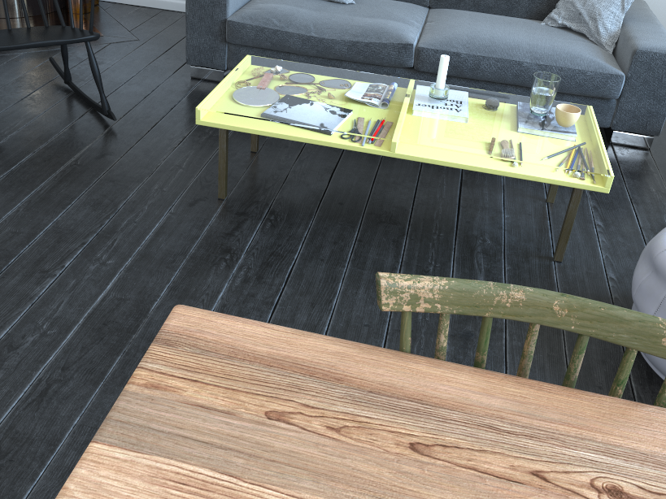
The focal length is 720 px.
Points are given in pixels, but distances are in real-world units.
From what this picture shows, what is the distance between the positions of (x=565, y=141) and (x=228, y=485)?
11848mm

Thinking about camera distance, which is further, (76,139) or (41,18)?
(41,18)

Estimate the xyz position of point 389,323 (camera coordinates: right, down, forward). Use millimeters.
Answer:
(171, 226, 2248)

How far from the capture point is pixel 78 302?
216cm

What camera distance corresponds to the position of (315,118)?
1177cm

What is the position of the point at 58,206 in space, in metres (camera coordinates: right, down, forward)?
(-1.00, -0.15, 2.57)

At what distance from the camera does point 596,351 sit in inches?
87.0

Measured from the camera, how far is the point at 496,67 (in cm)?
332

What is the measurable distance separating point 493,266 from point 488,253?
0.28 feet

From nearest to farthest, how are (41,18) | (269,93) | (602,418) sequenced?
(602,418) < (41,18) < (269,93)

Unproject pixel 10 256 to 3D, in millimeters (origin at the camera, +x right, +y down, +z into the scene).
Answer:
(-1048, 23, 2306)

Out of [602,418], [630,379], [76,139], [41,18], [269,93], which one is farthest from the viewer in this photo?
[269,93]

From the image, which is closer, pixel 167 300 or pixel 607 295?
pixel 167 300

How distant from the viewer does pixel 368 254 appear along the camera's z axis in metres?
2.51

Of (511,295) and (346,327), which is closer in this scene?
(511,295)

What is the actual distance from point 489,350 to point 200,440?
4.66ft

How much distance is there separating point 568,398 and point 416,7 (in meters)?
3.29

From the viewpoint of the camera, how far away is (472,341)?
2.19 meters

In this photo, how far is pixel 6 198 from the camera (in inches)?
102

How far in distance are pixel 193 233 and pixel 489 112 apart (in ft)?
34.3

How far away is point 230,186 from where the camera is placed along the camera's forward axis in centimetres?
281

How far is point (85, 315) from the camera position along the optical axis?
6.93 feet

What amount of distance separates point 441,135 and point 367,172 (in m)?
9.18
